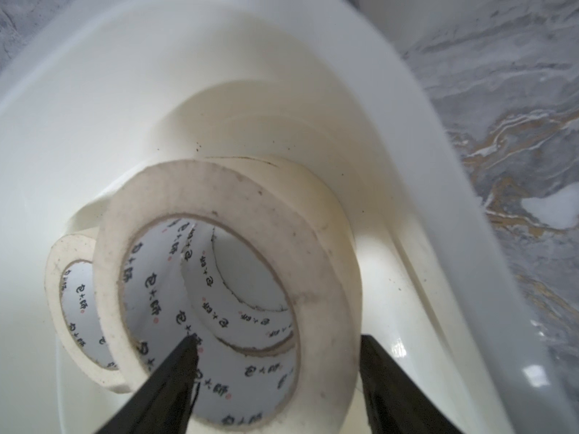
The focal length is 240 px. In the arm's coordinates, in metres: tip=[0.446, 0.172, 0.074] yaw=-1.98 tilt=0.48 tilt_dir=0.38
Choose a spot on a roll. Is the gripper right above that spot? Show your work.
Roll: at (70, 293)
Where the gripper would land: (313, 290)
Error right in the image ≈ -0.181 m
Error up in the image ≈ -0.020 m
Image right, in the arm's axes = (cos(yaw), sin(yaw)) = (cos(-1.98), sin(-1.98)) = (-0.398, -0.917)
Image up, in the arm's axes = (-sin(yaw), cos(yaw)) = (0.917, -0.398)
Move = error right × image right + error up × image up = -0.181 × (-0.398, -0.917) + (-0.020) × (0.917, -0.398) = (0.054, 0.174) m
New position = tip + move = (0.446, 0.172) + (0.054, 0.174) = (0.500, 0.346) m
Distance to move = √(0.054² + 0.174²) = 0.182 m
Lined up (within 0.02 m)? 0.182 ≥ 0.02, so no
